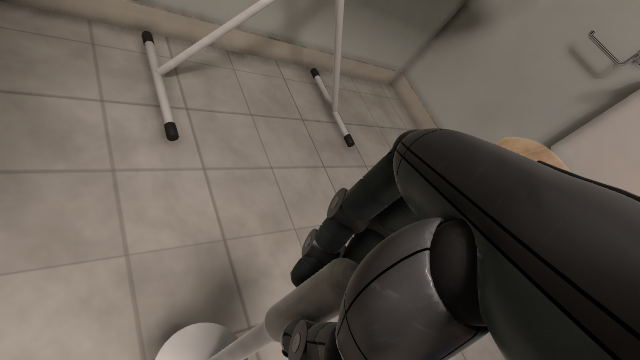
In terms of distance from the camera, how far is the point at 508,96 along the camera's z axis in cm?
135.1

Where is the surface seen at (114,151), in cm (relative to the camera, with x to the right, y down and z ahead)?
(-45.9, -6.4, 77.7)

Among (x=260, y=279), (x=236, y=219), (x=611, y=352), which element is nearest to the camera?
(x=611, y=352)

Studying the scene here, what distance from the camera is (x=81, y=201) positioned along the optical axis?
2.238ft

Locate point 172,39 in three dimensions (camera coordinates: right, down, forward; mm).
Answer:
(-461, -439, 1085)

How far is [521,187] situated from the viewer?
7.8 centimetres

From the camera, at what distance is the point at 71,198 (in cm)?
67.5

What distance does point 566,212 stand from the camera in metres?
0.067

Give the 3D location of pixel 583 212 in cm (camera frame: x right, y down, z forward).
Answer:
(5.0, 0.6, 6.6)

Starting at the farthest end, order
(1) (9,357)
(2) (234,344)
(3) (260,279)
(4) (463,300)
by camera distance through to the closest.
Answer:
1. (3) (260,279)
2. (1) (9,357)
3. (2) (234,344)
4. (4) (463,300)

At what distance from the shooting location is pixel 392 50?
5.115 feet

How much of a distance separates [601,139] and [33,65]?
4.848 ft

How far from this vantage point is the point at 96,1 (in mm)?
915

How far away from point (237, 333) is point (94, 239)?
32.9 centimetres

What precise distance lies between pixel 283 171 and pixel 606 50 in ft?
3.448

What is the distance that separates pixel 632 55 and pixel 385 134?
800 millimetres

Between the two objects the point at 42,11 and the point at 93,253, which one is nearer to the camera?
the point at 93,253

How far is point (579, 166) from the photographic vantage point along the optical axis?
103.9 centimetres

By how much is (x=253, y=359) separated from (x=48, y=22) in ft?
3.117

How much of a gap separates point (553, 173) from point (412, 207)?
0.153 ft

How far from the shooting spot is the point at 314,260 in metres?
0.194

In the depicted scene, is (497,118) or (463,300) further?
(497,118)

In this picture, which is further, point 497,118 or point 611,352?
point 497,118
